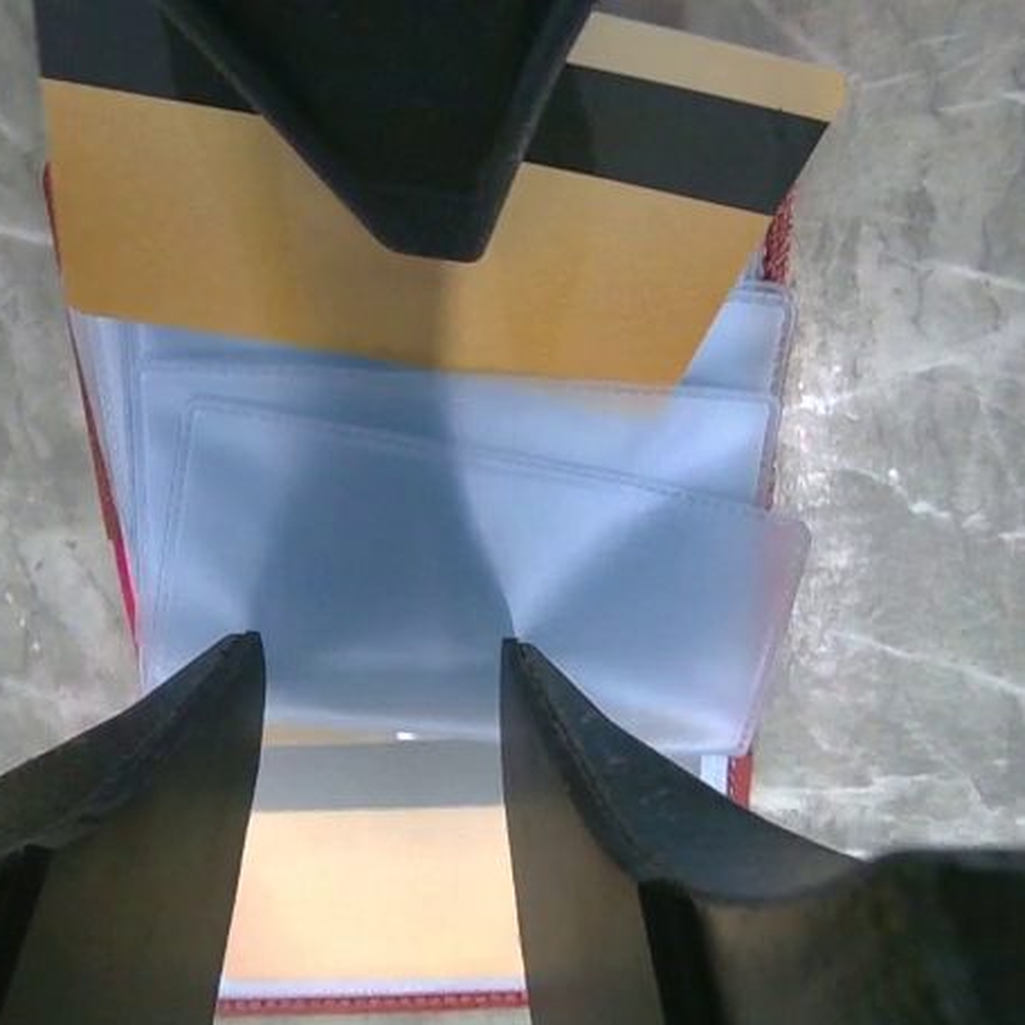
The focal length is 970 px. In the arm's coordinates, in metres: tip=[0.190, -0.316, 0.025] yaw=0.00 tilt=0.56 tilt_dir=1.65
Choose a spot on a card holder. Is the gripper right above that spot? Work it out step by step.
Card holder: pixel (372, 545)
Where the gripper would land: (385, 636)
Error right in the image ≈ -0.002 m
Error up in the image ≈ 0.016 m
Image right, in the arm's axes = (cos(yaw), sin(yaw)) = (cos(0.00), sin(0.00)) = (1.000, 0.000)
Image up, in the arm's axes = (-sin(yaw), cos(yaw)) = (0.000, 1.000)
Move = error right × image right + error up × image up = -0.002 × (1.000, 0.000) + 0.016 × (0.000, 1.000) = (-0.002, 0.016) m
Goal = tip + move = (0.190, -0.316) + (-0.002, 0.016) = (0.188, -0.300) m
Distance to move = √((-0.002)² + 0.016²) = 0.016 m
Lined up (within 0.02 m)? 0.016 < 0.02, so yes
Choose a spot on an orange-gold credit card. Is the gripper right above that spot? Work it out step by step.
Orange-gold credit card: pixel (214, 241)
Where the gripper would land: (385, 636)
Error right in the image ≈ -0.019 m
Error up in the image ≈ 0.062 m
Image right, in the arm's axes = (cos(yaw), sin(yaw)) = (cos(0.00), sin(0.00)) = (1.000, 0.000)
Image up, in the arm's axes = (-sin(yaw), cos(yaw)) = (0.000, 1.000)
Move = error right × image right + error up × image up = -0.019 × (1.000, 0.000) + 0.062 × (0.000, 1.000) = (-0.019, 0.062) m
Goal = tip + move = (0.190, -0.316) + (-0.019, 0.062) = (0.171, -0.254) m
Distance to move = √((-0.019)² + 0.062²) = 0.065 m
Lined up (within 0.02 m)? 0.065 ≥ 0.02, so no
